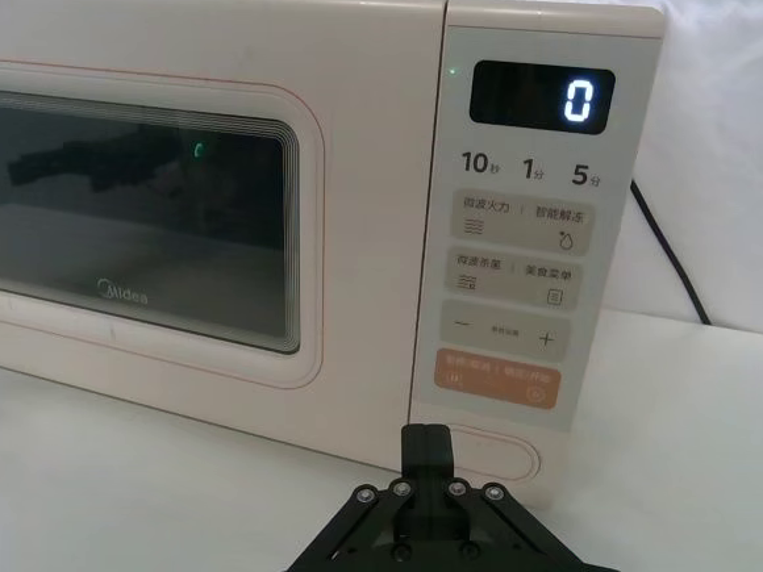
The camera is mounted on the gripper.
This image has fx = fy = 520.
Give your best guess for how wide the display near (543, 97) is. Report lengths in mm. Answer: It's about 24 millimetres across.
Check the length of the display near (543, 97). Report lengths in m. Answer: That's around 0.053 metres.
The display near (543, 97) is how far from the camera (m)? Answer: It's roughly 0.200 metres from the lens.
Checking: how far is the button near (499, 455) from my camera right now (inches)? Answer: About 10.4 inches.
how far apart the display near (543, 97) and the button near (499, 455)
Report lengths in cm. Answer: They're about 17.5 centimetres apart.
